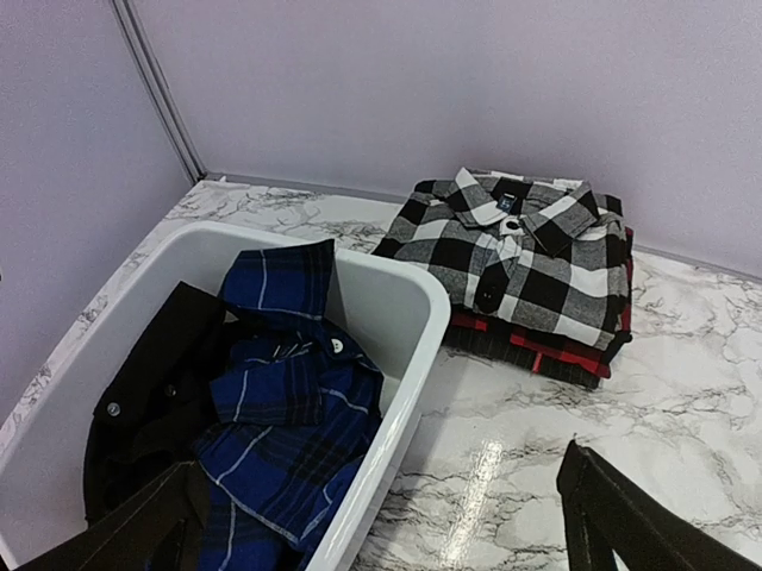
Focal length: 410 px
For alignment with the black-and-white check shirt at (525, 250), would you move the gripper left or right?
right
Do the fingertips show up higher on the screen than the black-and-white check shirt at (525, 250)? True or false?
false
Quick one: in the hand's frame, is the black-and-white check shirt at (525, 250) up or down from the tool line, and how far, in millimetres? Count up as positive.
-48
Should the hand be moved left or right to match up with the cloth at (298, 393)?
left
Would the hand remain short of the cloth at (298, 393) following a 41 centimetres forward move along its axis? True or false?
false
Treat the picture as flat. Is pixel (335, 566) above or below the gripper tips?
below
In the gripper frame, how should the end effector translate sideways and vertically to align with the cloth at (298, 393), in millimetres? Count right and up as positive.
(-54, -114)
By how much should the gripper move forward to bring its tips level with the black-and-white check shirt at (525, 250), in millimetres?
285
